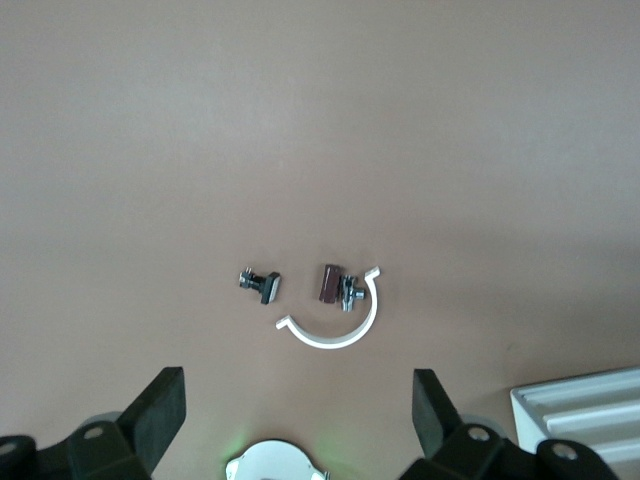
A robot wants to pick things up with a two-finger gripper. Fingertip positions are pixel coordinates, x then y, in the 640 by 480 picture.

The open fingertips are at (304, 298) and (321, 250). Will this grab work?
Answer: No

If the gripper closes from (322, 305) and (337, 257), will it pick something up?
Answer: Yes

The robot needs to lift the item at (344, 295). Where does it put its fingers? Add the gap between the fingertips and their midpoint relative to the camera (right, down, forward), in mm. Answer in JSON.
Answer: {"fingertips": [[325, 307], [353, 268]], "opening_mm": 83, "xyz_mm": [27, 74, 652]}

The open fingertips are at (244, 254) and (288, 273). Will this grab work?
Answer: No

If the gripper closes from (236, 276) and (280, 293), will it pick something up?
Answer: Yes

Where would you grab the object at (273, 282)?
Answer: [[237, 285], [284, 283]]

